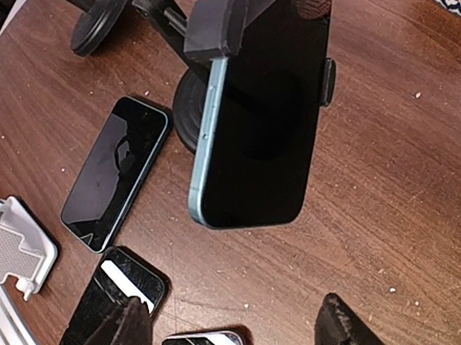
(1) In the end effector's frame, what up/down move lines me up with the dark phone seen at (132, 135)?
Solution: 5.7 centimetres down
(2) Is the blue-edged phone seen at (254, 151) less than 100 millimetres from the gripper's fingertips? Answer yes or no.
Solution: yes
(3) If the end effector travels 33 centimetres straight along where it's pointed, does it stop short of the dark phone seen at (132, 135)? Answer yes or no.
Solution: no
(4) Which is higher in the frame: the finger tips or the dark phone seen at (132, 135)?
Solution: the dark phone seen at (132, 135)
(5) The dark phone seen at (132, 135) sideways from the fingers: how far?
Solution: 9.0 centimetres left
